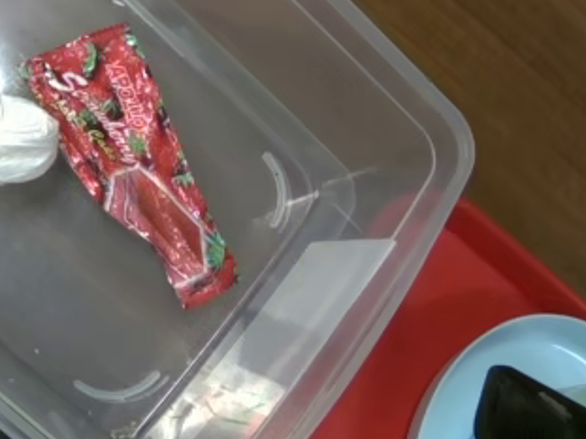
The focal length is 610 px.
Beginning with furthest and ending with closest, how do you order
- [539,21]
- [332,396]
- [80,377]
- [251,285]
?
[539,21], [251,285], [80,377], [332,396]

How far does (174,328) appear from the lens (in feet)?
0.933

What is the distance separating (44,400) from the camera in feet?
0.799

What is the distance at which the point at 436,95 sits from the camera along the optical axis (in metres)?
0.240

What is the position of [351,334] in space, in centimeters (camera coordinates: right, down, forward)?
(1.8, 3.8, 21.3)

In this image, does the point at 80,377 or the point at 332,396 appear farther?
the point at 80,377

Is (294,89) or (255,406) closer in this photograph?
(255,406)

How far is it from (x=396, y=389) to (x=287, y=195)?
0.376ft

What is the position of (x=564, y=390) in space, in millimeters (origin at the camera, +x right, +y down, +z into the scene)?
(133, 85, 339)

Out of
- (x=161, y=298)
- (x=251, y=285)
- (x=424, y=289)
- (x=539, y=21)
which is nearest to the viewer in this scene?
(x=161, y=298)

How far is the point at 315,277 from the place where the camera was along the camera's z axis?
270 millimetres

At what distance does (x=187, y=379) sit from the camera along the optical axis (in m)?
0.282

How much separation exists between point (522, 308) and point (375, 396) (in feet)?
0.352

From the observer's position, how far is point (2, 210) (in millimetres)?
257

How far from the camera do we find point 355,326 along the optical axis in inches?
8.43

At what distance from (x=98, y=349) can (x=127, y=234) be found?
2.11 inches

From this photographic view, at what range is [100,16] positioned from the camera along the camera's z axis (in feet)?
0.949

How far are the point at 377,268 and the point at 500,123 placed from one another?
0.210 m

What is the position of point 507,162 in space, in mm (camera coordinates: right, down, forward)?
(127, -35, 395)

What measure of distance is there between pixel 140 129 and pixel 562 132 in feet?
0.912

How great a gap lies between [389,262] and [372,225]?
0.139ft

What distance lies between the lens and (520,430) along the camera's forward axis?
0.091 m

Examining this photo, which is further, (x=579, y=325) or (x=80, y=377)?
(x=579, y=325)
